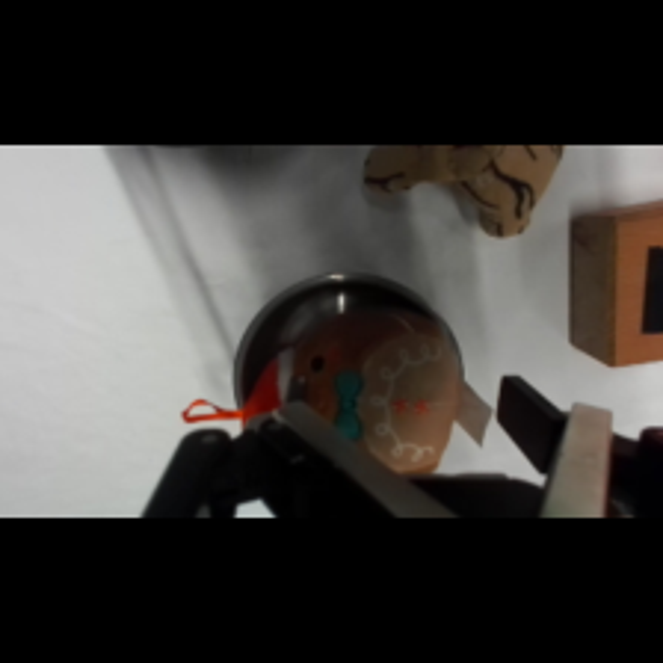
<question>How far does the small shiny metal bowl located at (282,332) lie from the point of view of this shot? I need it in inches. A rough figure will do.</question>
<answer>Roughly 9in.</answer>
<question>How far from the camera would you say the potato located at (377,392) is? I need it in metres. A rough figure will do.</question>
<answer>Roughly 0.18m.</answer>
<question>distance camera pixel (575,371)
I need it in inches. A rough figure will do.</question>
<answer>Roughly 10in.</answer>
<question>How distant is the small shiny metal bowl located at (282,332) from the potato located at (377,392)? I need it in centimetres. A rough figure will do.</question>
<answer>Roughly 8cm.</answer>
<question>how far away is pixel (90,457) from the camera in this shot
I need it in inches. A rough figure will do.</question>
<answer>Roughly 11in.</answer>
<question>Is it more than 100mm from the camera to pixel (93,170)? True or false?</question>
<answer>True.</answer>
